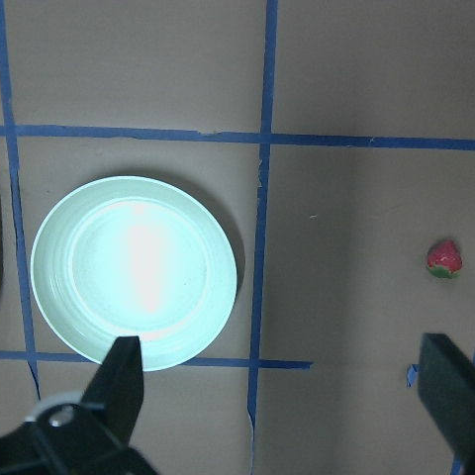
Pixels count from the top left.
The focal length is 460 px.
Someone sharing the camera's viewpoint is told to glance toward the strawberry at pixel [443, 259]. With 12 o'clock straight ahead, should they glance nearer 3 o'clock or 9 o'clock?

3 o'clock

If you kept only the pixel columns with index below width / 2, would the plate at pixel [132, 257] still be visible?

yes

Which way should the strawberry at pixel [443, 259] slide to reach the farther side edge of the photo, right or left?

left

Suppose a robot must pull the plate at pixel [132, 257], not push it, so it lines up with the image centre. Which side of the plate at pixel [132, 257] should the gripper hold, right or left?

right

